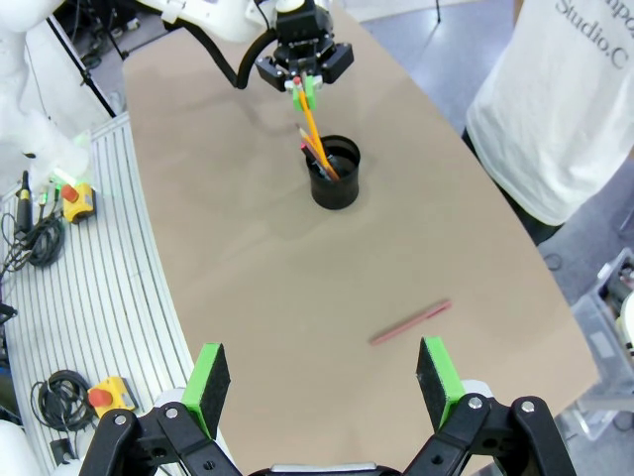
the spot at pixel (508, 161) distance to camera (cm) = 66.5
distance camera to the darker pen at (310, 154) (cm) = 53.4
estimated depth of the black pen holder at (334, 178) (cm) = 56.4
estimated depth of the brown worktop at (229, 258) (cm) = 58.9
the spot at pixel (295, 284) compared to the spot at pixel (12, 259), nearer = spot at pixel (295, 284)
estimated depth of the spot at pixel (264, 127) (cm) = 67.8
